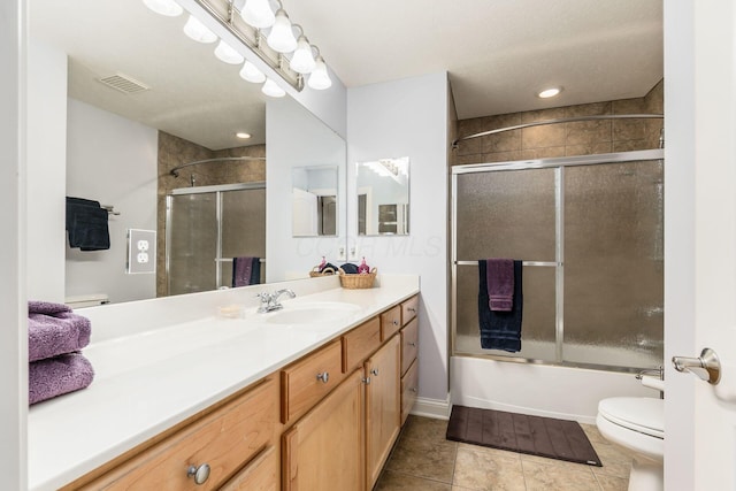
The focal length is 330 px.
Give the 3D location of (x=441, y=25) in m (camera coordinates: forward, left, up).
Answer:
(1.81, -0.40, 1.21)

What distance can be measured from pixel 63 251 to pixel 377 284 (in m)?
1.79

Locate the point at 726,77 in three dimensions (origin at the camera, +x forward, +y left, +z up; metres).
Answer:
(0.58, -0.64, 0.30)

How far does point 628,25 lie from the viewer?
1.81 metres

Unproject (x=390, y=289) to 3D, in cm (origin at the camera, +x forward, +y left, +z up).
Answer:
(233, -16, -31)

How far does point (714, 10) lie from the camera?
1.98 feet

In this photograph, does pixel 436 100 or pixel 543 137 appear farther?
pixel 543 137

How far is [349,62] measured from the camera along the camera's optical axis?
2.15 metres

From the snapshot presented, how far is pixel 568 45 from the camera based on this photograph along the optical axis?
199 cm

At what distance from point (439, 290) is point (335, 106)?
1488 mm

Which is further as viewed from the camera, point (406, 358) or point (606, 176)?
point (606, 176)

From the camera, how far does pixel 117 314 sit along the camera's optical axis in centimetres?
95

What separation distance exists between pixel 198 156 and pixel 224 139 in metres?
0.17

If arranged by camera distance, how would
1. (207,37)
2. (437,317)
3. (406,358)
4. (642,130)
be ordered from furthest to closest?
(642,130) → (437,317) → (406,358) → (207,37)

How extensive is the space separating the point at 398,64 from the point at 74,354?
7.32 feet

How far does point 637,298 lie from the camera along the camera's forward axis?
2330mm

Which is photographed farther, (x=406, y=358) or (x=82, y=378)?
(x=406, y=358)

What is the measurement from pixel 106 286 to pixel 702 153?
4.84ft

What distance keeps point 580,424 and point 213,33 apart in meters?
2.94

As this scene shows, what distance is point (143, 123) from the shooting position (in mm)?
1015

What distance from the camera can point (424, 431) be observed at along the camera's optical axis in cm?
205

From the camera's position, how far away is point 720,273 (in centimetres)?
60

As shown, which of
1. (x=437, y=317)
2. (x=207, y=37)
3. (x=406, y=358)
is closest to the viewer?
(x=207, y=37)
